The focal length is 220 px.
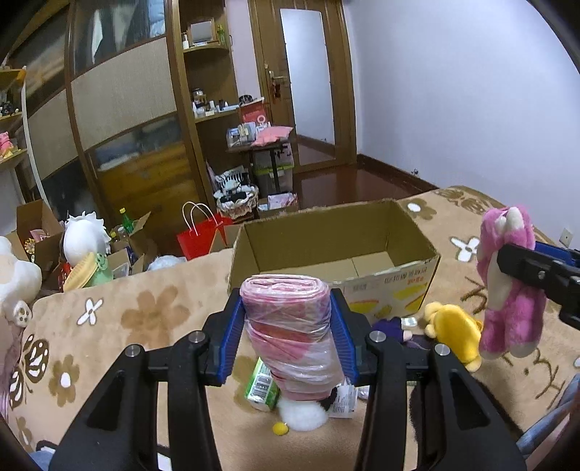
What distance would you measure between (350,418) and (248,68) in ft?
6.59

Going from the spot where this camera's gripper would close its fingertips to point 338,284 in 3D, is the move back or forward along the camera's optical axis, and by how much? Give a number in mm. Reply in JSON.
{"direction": "forward", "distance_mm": 84}

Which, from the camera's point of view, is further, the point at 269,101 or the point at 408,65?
the point at 269,101

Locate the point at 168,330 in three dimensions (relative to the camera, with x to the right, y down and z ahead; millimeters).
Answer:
(-194, 154, 307)

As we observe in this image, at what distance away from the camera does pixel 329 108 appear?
1849mm

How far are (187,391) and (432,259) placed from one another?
252mm

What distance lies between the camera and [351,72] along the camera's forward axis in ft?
5.44

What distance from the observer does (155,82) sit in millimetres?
818

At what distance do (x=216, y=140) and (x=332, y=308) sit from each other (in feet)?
4.79

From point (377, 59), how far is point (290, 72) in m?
0.78

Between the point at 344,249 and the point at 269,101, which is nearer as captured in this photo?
the point at 344,249

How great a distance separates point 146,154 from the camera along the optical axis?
1085 millimetres

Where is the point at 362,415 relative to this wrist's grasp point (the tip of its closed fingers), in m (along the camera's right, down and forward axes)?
(0.084, 0.164, 0.049)

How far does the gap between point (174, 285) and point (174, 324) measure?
9.4 cm

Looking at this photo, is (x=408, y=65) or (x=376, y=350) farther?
(x=408, y=65)

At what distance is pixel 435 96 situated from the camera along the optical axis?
1.06 meters

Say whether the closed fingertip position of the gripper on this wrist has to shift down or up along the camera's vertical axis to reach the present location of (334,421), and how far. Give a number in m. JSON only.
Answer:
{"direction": "down", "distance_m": 0.170}

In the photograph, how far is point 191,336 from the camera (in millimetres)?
74

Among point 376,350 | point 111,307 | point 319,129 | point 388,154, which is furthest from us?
point 319,129

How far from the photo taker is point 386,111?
1.58 m

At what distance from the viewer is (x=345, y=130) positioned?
6.509 ft

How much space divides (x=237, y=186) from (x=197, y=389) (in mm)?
1290

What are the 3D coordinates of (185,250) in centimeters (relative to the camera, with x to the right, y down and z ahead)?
(-41.8, 5.8, 85.0)

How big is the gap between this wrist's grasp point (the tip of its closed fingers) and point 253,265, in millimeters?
229

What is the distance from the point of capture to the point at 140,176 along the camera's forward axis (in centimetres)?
112.7

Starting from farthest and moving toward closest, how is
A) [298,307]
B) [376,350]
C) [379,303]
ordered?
[379,303], [298,307], [376,350]

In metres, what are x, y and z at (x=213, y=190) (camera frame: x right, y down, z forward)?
(-0.458, -0.287, 1.325)
